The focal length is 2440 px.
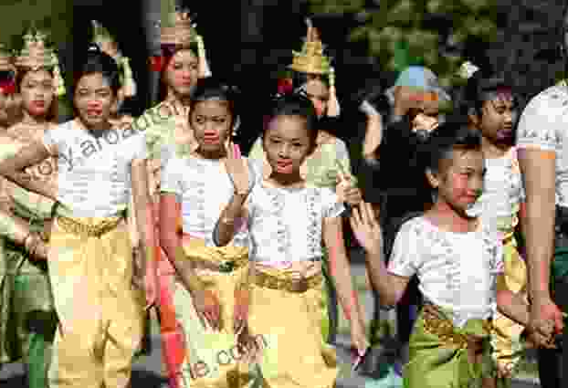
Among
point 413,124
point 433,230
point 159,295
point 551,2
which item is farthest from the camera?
point 551,2

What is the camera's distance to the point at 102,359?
1282 cm

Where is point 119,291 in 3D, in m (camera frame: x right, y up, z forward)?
(-0.87, -0.52, 12.95)

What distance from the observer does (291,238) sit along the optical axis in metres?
11.0

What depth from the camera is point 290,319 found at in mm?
10844

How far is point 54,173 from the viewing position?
566 inches

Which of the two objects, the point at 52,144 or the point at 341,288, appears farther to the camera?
the point at 52,144

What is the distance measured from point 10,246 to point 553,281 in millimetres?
6072

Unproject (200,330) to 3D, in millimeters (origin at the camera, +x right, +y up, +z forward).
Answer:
(-389, -638, 11369)

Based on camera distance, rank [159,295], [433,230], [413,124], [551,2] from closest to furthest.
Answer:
[433,230], [159,295], [413,124], [551,2]

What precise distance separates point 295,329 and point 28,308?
12.8 ft

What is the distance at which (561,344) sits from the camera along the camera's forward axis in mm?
8934

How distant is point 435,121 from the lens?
1435cm

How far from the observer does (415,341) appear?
1033 centimetres

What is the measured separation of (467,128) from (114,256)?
298 centimetres

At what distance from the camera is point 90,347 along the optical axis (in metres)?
12.6

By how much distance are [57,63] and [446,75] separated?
13.7 m

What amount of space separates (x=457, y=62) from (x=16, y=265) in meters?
14.3

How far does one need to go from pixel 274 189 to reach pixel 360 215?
119 centimetres

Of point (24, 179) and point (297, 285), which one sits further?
point (24, 179)

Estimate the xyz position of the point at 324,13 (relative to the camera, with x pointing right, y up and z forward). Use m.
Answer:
(0.49, 2.16, 29.17)

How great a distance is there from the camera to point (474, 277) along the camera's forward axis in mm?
10185
